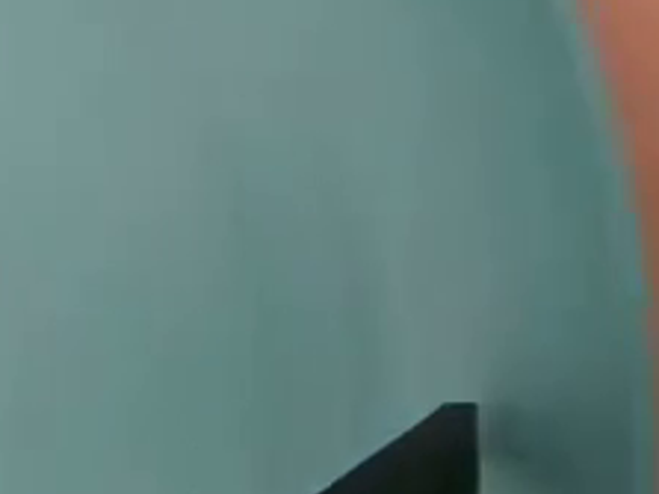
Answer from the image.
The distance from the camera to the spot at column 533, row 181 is eleven centimetres.
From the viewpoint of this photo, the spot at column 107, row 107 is twelve centimetres away.
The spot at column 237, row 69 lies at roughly eleven centimetres from the camera.
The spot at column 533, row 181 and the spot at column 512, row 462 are three centimetres apart.
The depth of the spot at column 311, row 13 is eleven centimetres.
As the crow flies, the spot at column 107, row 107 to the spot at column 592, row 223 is six centimetres.
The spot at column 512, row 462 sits eleven centimetres from the camera.
